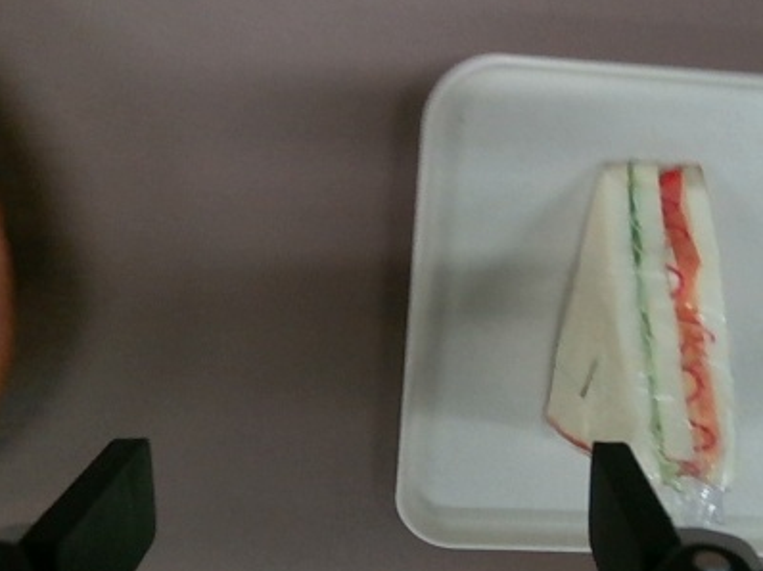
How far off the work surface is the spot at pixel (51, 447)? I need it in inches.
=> 0.0
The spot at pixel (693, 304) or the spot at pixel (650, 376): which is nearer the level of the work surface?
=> spot at pixel (693, 304)
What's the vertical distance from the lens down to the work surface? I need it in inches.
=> 13.6
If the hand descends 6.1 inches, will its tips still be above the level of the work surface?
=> Yes
